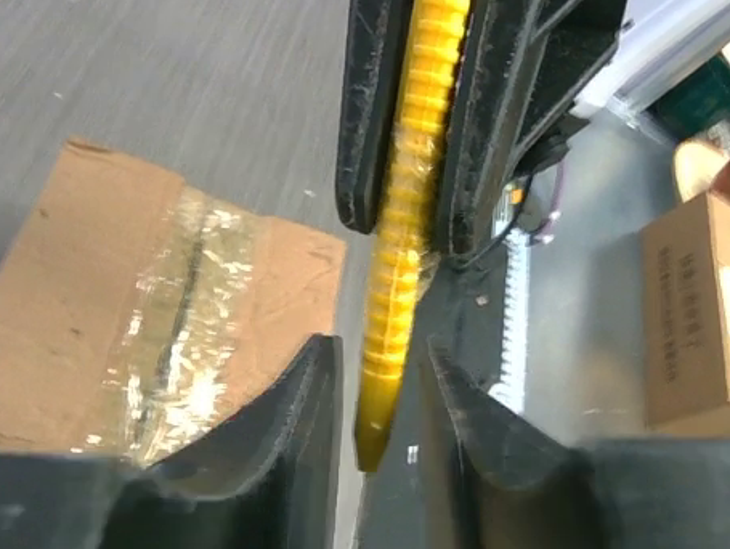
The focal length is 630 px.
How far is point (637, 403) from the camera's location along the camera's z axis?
59.8cm

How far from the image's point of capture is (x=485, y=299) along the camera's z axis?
22.11 inches

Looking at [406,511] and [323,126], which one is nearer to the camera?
[406,511]

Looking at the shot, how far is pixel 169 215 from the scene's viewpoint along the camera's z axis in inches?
13.18

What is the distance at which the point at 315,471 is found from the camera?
0.397 feet

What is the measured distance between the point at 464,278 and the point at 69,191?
34.3cm

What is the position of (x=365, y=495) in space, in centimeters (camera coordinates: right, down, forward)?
(0.0, 15.0, 43.0)

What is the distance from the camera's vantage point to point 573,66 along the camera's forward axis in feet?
0.467

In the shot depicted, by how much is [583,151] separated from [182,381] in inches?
23.62

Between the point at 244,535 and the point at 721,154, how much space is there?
3.157 feet

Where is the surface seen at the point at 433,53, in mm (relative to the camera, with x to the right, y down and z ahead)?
(11, -36, 102)

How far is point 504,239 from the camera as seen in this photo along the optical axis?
1.994 feet

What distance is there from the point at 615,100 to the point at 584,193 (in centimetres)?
21.0

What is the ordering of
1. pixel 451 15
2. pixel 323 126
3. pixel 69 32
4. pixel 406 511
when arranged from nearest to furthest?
1. pixel 451 15
2. pixel 406 511
3. pixel 69 32
4. pixel 323 126

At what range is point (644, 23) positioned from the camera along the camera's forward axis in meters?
0.716

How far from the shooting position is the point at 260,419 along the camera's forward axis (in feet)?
0.305

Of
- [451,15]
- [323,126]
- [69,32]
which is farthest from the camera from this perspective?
[323,126]

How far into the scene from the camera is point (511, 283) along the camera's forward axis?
0.587 metres

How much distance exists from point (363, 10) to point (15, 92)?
0.415m

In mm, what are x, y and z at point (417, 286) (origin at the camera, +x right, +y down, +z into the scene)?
(10, 2, 115)

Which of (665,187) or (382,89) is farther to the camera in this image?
(665,187)

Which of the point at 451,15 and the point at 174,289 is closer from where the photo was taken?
the point at 451,15

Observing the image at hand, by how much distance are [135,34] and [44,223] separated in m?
0.267
